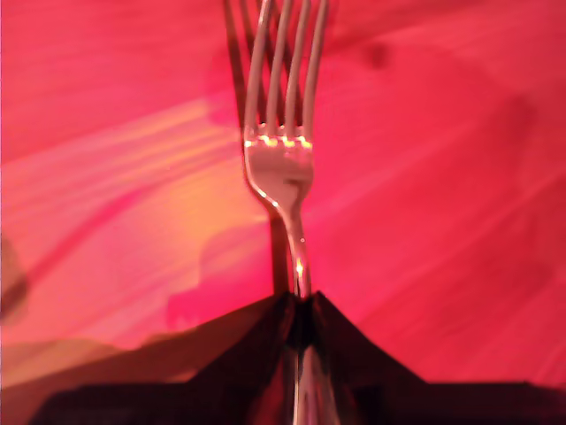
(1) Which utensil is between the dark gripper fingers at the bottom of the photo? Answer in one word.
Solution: Fork
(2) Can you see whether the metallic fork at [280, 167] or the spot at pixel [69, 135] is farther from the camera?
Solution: The metallic fork at [280, 167]
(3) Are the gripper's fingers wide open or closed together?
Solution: The gripper's fingers are closed together.
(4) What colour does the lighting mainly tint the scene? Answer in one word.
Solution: Red
